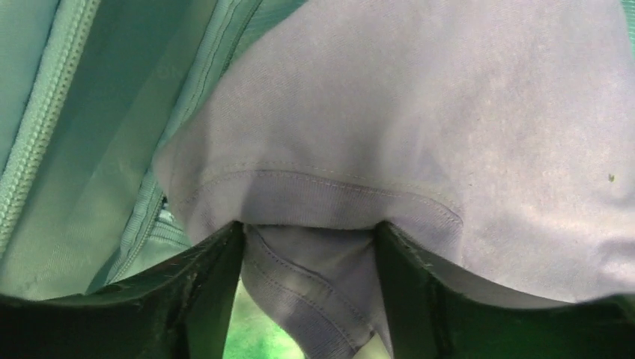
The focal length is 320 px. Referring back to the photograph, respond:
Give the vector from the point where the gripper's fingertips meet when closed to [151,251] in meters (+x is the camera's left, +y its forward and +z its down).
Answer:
(0.083, 0.018, 0.016)

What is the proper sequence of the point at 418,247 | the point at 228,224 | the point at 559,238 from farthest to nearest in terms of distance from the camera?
the point at 559,238 > the point at 228,224 > the point at 418,247

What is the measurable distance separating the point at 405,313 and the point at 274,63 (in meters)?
0.094

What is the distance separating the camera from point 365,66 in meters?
0.117

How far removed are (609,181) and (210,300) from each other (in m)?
0.178

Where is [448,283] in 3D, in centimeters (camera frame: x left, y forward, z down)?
(-3.2, 7.9, 2.5)

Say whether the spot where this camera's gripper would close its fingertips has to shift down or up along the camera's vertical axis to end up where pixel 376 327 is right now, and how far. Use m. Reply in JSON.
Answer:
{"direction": "down", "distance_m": 0.043}

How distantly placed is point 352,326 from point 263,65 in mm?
110

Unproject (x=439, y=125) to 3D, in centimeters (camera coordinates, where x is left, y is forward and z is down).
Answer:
(-5.1, 13.6, -2.4)

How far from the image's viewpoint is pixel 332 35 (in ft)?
0.367

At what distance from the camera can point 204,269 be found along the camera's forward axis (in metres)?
0.095

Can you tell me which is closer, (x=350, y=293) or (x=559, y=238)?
(x=350, y=293)

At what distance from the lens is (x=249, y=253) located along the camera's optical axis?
136 mm

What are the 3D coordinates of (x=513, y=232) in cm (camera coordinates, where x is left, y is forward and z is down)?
(-9.5, 15.7, 2.5)

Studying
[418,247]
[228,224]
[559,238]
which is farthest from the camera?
[559,238]

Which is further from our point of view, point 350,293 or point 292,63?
point 350,293

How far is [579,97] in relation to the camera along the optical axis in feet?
0.433

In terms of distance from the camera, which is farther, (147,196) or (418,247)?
(147,196)

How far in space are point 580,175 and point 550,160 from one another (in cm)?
1.8

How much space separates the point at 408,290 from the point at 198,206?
0.282ft

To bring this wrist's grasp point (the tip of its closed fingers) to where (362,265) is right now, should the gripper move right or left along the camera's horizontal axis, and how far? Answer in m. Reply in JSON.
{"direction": "right", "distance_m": 0.023}

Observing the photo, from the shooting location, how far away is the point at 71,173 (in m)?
0.157

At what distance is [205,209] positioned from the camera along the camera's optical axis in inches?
5.13

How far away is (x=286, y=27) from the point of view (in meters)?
0.111

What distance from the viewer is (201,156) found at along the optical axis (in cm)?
12.6

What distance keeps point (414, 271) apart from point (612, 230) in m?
0.137

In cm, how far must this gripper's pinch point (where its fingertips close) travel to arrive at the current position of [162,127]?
9.1
